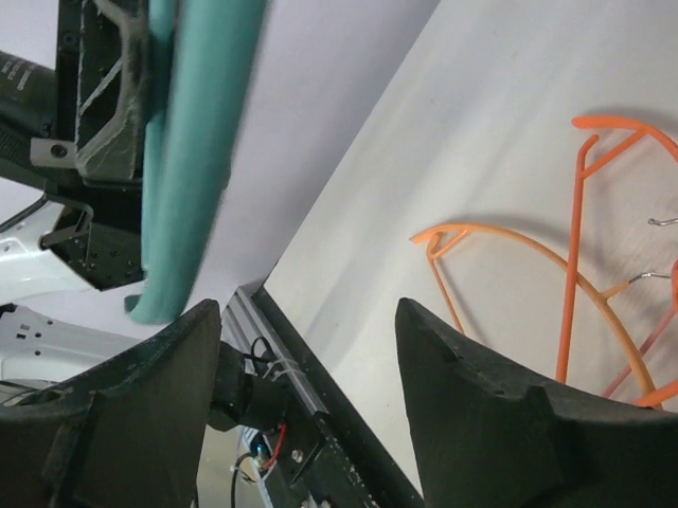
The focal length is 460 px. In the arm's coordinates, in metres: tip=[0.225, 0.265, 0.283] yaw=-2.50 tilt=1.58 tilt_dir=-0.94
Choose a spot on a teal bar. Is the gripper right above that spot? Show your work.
Teal bar: at (220, 25)
Spot straight below the gripper: (643, 457)
Error right in the picture: about 0.072 m (measured parallel to the ground, though from here the point appears left of the landing spot)
Error up in the picture: about -0.026 m (measured parallel to the ground, though from here the point appears above the landing spot)
Picture right, in the arm's axes = (cos(yaw), sin(yaw)) = (cos(-2.50), sin(-2.50)) = (-0.801, -0.598)
Picture up, in the arm's axes = (-sin(yaw), cos(yaw)) = (0.598, -0.801)
Move = error right * picture right + error up * picture up = 0.072 * (-0.801, -0.598) + (-0.026) * (0.598, -0.801) = (-0.073, -0.022) m
Target = tip + move = (0.225, 0.265) + (-0.073, -0.022) = (0.152, 0.243) m
Length of the move = sqrt((-0.073)^2 + (-0.022)^2) = 0.076 m
Lined up (within 0.02 m)? 0.076 >= 0.02, so no
